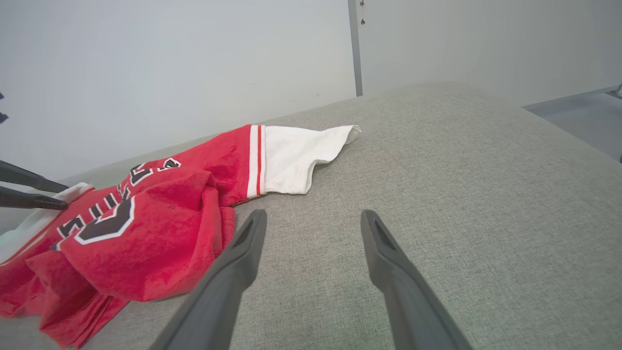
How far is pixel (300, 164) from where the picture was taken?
Approx. 10.4 inches
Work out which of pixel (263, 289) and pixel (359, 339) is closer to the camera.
Pixel (359, 339)
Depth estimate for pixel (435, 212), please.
Approx. 8.0 inches
